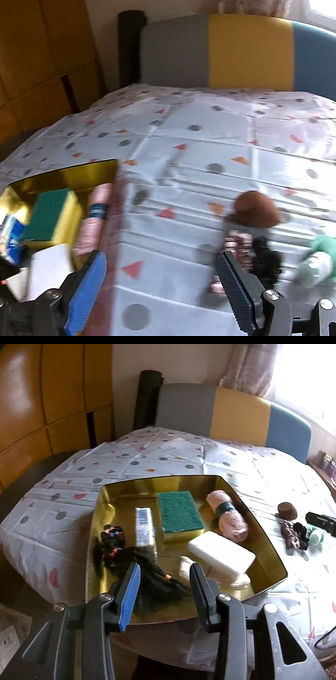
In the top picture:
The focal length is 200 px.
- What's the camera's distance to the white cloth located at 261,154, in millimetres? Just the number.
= 388
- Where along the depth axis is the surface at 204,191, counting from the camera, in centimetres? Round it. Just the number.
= 32
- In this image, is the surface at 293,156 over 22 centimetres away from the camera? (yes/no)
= yes
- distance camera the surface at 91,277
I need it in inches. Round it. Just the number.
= 3
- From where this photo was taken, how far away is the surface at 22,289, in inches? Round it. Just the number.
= 7
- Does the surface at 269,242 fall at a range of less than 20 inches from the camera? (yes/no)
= yes
